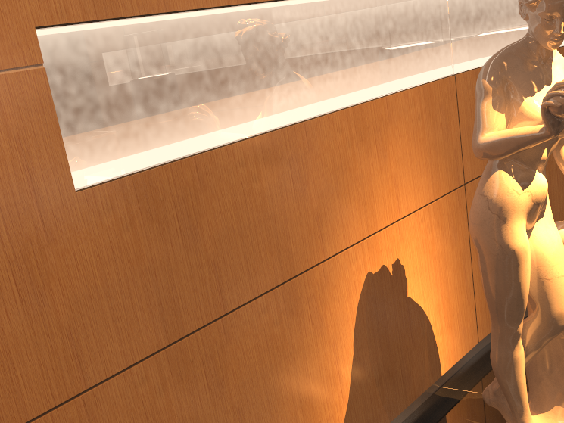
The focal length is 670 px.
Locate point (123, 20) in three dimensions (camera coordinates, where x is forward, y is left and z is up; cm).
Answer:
(178, 42, 50)

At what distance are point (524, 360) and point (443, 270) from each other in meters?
0.67

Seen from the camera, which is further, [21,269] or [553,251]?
[553,251]

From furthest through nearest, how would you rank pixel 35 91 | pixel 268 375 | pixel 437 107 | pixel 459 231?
1. pixel 459 231
2. pixel 437 107
3. pixel 268 375
4. pixel 35 91

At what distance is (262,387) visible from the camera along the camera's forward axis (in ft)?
7.38

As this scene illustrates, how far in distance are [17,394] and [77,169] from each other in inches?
22.5

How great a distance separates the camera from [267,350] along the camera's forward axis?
7.40 ft

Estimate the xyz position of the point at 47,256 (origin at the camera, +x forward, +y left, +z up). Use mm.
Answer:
(1661, 579, -110)

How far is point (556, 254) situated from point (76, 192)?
5.44 ft

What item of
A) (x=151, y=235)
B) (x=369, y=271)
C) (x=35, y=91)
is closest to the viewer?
(x=35, y=91)

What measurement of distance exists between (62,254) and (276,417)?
1016 millimetres

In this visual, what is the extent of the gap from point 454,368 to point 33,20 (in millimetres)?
2570

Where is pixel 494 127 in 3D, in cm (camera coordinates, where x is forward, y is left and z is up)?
(219, -69, 27)

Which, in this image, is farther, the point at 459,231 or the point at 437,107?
the point at 459,231

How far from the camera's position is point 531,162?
226 centimetres

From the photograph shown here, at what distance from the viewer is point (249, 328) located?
7.18 ft

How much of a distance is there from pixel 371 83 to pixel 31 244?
1.47 m

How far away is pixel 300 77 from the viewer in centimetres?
230

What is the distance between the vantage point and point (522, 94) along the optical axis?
2.19 meters

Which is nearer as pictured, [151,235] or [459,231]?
[151,235]

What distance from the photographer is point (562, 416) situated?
2.65 m

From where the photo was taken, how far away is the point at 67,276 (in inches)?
67.1

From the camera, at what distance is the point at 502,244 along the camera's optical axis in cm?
227
